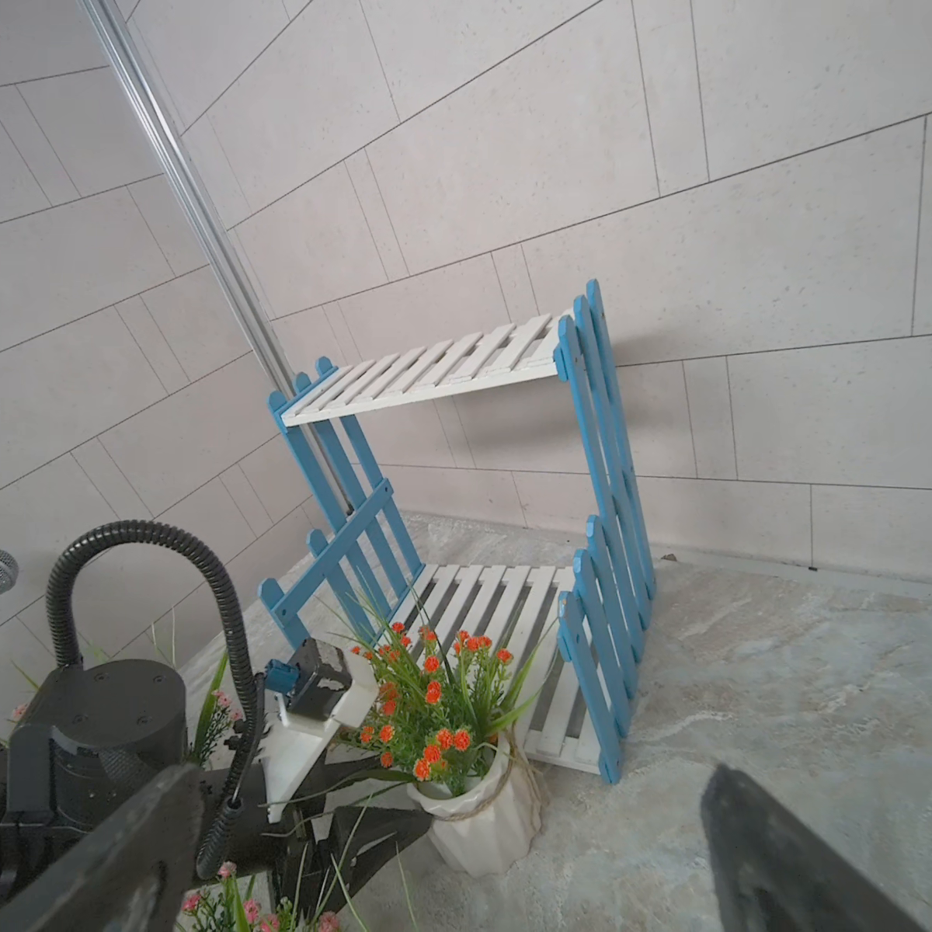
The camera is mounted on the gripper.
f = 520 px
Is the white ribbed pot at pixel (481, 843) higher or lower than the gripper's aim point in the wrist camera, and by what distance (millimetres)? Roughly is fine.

278 mm down

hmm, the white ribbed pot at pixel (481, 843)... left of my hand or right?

right

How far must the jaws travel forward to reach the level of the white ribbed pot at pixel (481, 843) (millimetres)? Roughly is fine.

approximately 161 mm

